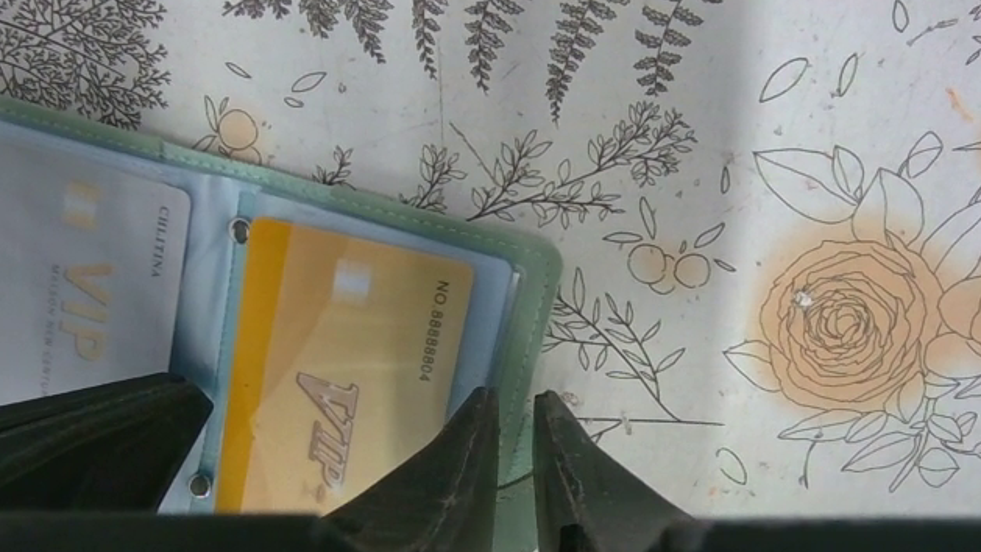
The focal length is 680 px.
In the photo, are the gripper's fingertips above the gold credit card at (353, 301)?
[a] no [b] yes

[a]

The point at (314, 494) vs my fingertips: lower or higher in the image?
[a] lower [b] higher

[a]

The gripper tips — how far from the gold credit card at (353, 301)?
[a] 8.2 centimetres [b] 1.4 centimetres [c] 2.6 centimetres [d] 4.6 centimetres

[d]

